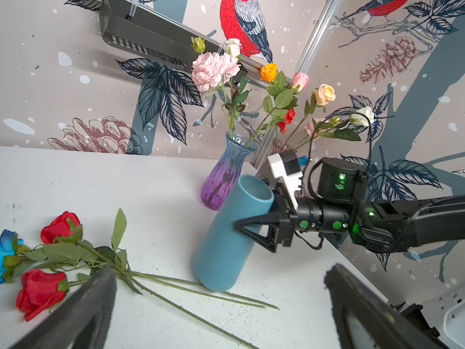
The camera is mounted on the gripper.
Operator: Suppose a hand passes sideways just in front of the lens, blocking the teal cylinder vase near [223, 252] later than the leaf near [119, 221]. From which side, left or right, did it enter?
Robot: left
Operator: Were the wrist camera rolled upside down about its lens axis, would the leaf show up to the left or right of the teal cylinder vase?
Robot: right
